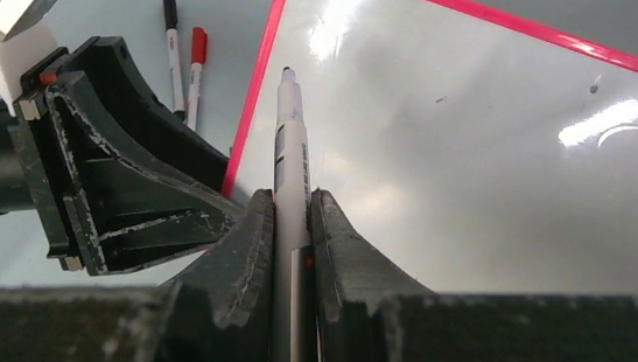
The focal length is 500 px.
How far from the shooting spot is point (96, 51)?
249 millimetres

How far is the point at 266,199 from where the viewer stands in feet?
0.44

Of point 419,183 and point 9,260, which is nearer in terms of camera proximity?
point 419,183

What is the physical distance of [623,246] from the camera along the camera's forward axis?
9.18 inches

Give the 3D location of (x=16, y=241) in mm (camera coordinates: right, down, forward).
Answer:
(-247, 49, 400)

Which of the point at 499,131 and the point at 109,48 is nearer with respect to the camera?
the point at 499,131

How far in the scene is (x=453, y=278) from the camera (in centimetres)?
26.1

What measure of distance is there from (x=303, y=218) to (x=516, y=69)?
13.9cm

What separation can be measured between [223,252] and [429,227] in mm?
174

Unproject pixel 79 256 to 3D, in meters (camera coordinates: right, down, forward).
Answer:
(-0.116, 0.036, 0.240)

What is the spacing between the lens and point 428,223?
0.831 ft

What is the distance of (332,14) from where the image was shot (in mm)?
228

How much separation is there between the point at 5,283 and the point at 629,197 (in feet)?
1.38

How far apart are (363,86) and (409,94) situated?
0.02 metres

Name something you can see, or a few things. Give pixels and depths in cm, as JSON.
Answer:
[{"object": "marker", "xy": [289, 141], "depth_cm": 14.6}]

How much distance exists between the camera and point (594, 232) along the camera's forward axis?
0.768 feet

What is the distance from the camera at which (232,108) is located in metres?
0.45

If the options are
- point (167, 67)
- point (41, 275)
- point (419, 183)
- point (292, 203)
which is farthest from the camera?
point (167, 67)
